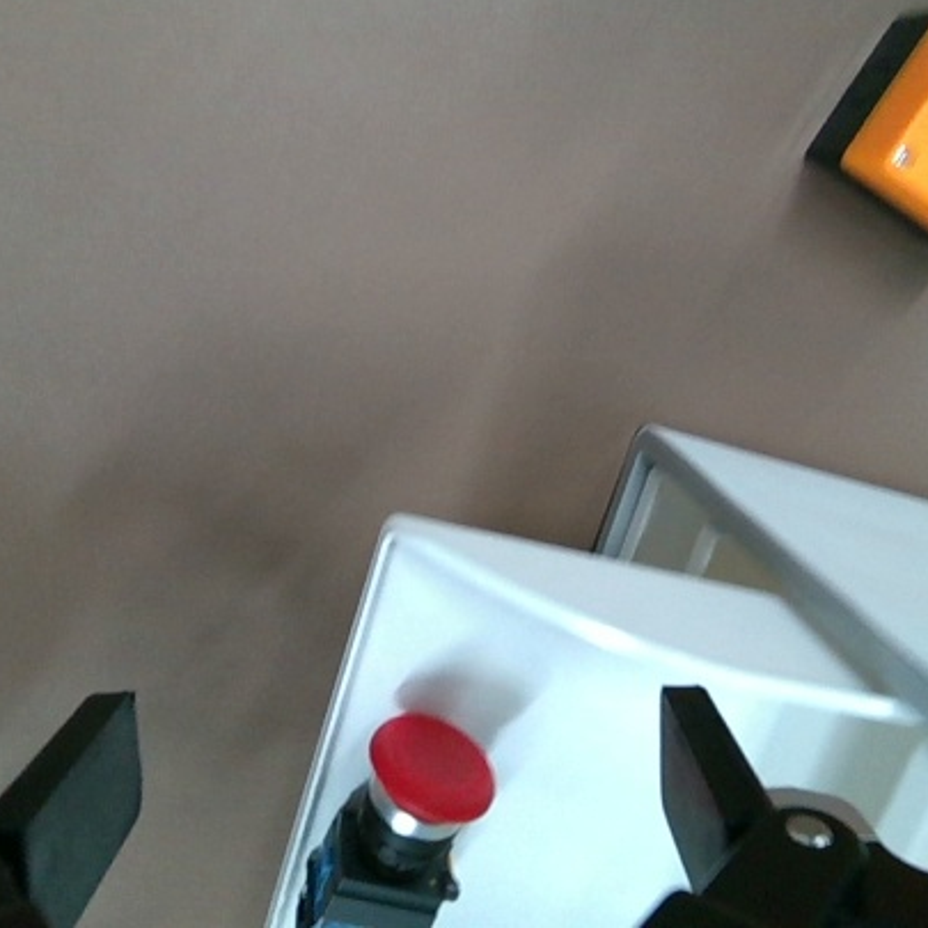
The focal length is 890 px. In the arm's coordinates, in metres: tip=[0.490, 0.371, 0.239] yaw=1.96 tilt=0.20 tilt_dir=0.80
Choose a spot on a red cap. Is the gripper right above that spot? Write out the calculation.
Red cap: pixel (434, 768)
Where the gripper would land: (383, 360)
Offset right in the picture ≈ 0.011 m
Offset up in the picture ≈ -0.069 m
Picture right, in the arm's axes = (cos(yaw), sin(yaw)) = (cos(1.96), sin(1.96)) = (-0.379, 0.925)
Picture up, in the arm's axes = (-sin(yaw), cos(yaw)) = (-0.925, -0.379)
Move = offset right · picture right + offset up · picture up = 0.011 · (-0.379, 0.925) + (-0.069) · (-0.925, -0.379) = (0.060, 0.036) m
Goal = tip + move = (0.490, 0.371) + (0.060, 0.036) = (0.550, 0.407) m
Length of the move = √(0.060² + 0.036²) = 0.070 m
Lined up (within 0.02 m)? 0.070 ≥ 0.02, so no
